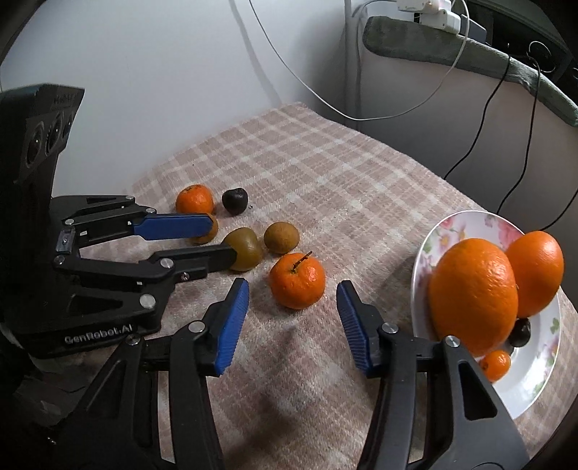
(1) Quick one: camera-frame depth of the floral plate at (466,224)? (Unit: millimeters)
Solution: approx. 146 mm
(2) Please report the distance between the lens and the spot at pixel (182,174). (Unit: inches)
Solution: approx. 10.3 in
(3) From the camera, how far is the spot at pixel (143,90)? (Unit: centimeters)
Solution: approx. 21.4 cm
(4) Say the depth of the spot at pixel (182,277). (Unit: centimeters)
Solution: approx. 10.6 cm
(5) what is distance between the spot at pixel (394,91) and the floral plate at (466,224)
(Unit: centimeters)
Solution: approx. 33.1 cm
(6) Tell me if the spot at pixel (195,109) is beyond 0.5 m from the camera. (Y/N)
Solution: N
